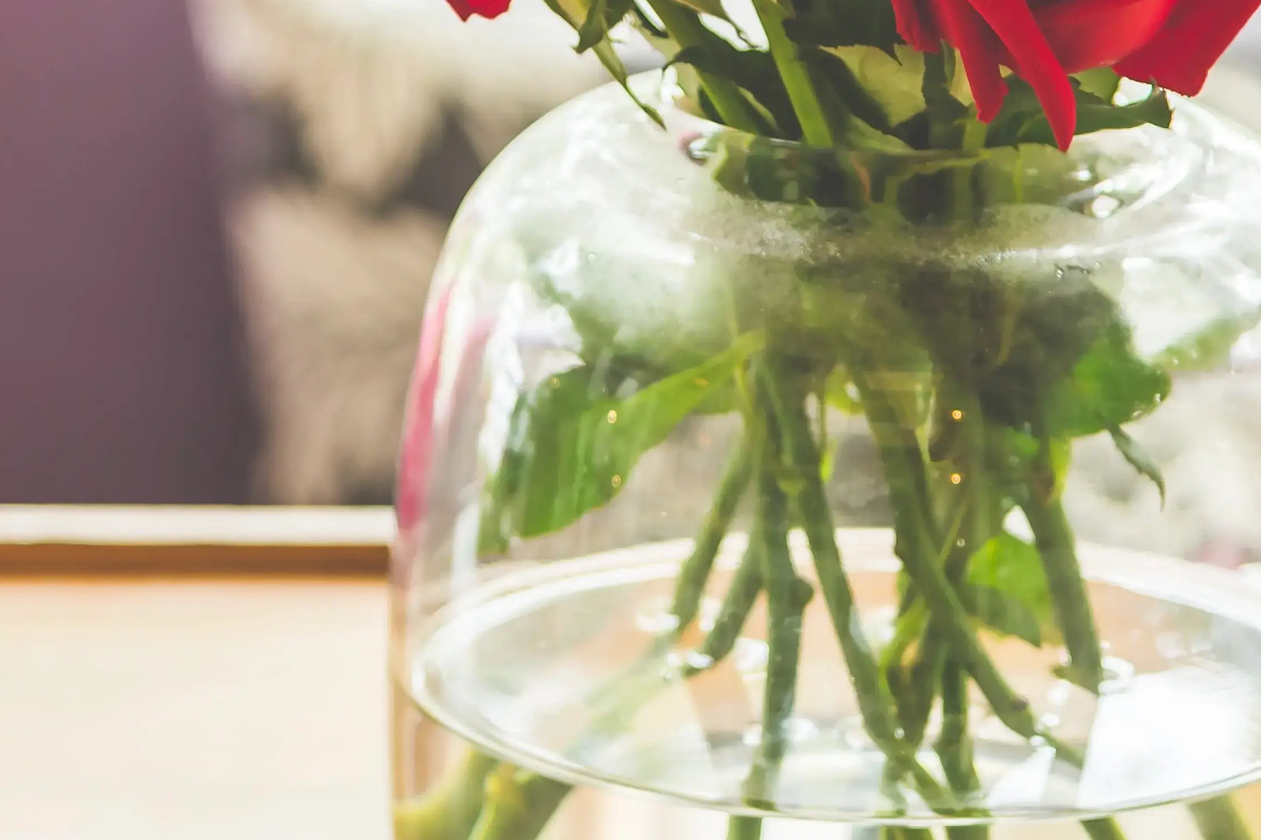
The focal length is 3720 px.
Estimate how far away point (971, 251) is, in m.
0.591
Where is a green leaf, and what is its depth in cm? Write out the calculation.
Position in the image: (596, 437)
Edge pixels: (488, 504), (761, 339)
Apparent size = sqrt((761 - 488)**2 + (504 - 339)**2) = 319 px
Physical size ~ 5.3 cm
Depth = focal length * physical size / apparent size = 3720 * 5.3 / 319 = 61.8 cm
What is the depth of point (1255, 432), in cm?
60.8
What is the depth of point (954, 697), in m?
0.595
